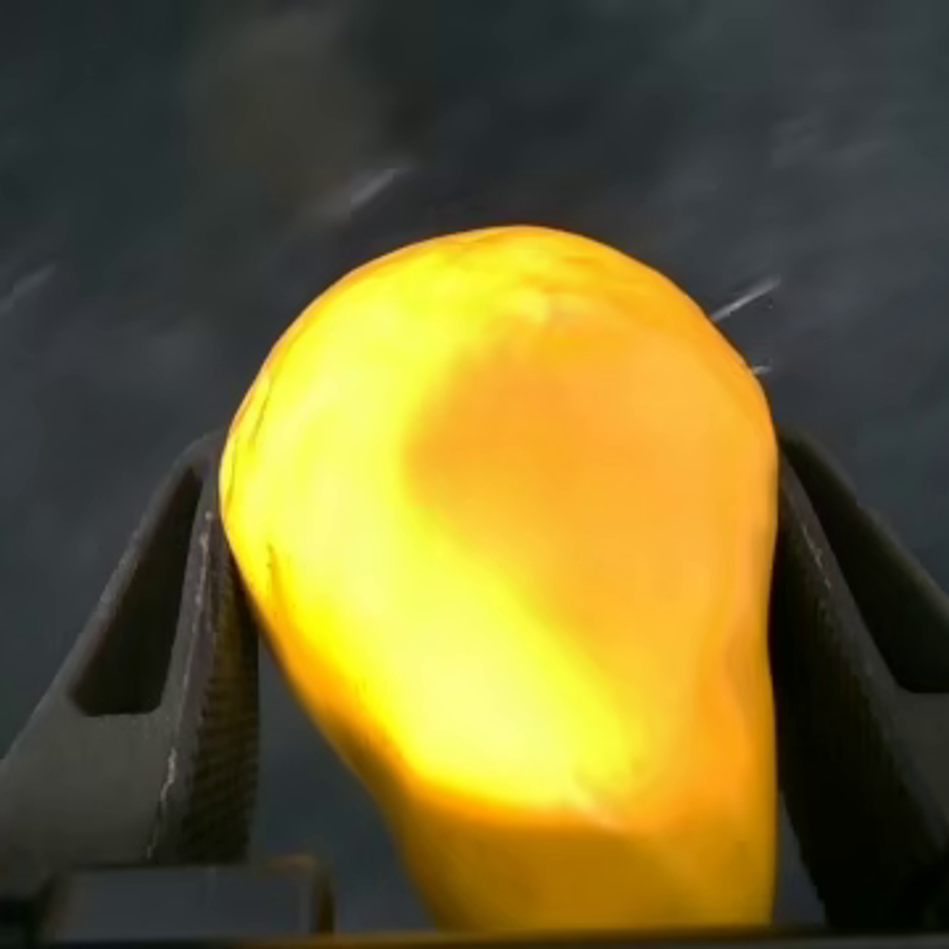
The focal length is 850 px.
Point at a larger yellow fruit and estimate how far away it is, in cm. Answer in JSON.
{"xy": [496, 488], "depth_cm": 8.1}
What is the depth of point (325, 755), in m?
0.22
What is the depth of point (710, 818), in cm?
7.4
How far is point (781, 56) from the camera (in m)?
0.20
